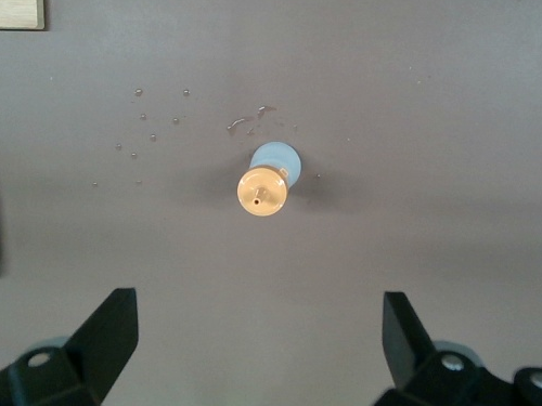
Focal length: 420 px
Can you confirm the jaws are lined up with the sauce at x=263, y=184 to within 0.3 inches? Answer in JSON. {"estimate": false}
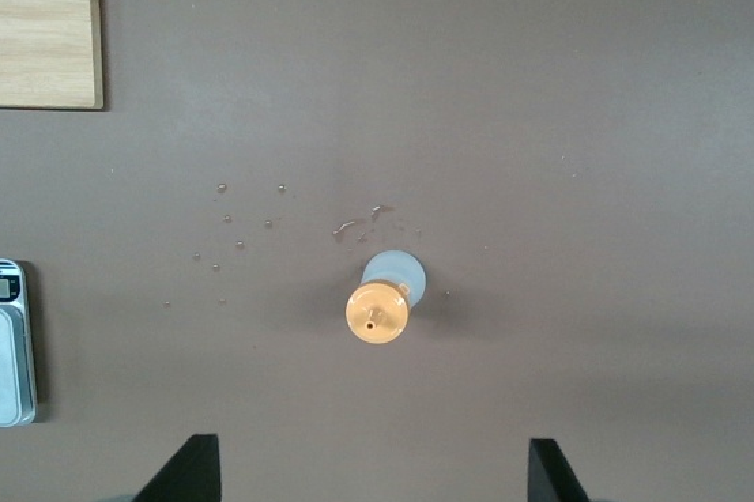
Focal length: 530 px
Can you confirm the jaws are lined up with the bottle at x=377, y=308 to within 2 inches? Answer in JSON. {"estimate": true}
